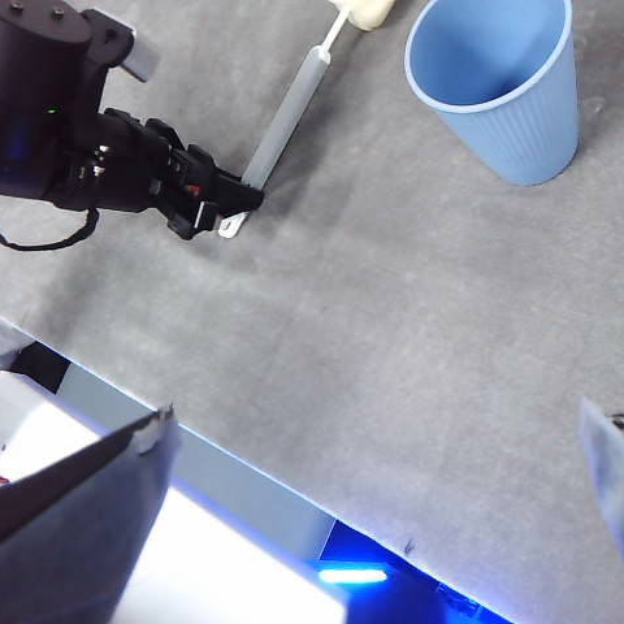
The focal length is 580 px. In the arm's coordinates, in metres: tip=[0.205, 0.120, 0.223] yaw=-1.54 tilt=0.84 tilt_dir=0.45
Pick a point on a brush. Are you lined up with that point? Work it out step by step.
Brush: at (285, 124)
Where the gripper would land if lowered straight down: (546, 496)
Offset right in the image ≈ -0.172 m
Offset up in the image ≈ 0.281 m
Image right, in the arm's axes = (cos(yaw), sin(yaw)) = (cos(-1.54), sin(-1.54)) = (0.031, -1.000)
Image up, in the arm's axes = (-sin(yaw), cos(yaw)) = (1.000, 0.031)
Move = offset right × image right + offset up × image up = -0.172 × (0.031, -1.000) + 0.281 × (1.000, 0.031) = (0.276, 0.181) m
Goal = tip + move = (0.205, 0.120) + (0.276, 0.181) = (0.481, 0.301) m
Distance to move = √(0.276² + 0.181²) = 0.330 m
Lined up (within 0.02 m)? 0.330 ≥ 0.02, so no
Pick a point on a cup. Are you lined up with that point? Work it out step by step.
Cup: at (499, 85)
Where the gripper would land if lowered straight down: (546, 496)
Offset right in the image ≈ 0.001 m
Offset up in the image ≈ 0.238 m
Image right, in the arm's axes = (cos(yaw), sin(yaw)) = (cos(-1.54), sin(-1.54)) = (0.031, -1.000)
Image up, in the arm's axes = (-sin(yaw), cos(yaw)) = (1.000, 0.031)
Move = offset right × image right + offset up × image up = 0.001 × (0.031, -1.000) + 0.238 × (1.000, 0.031) = (0.238, 0.006) m
Goal = tip + move = (0.205, 0.120) + (0.238, 0.006) = (0.443, 0.126) m
Distance to move = √(0.238² + 0.006²) = 0.238 m
Lined up (within 0.02 m)? 0.238 ≥ 0.02, so no
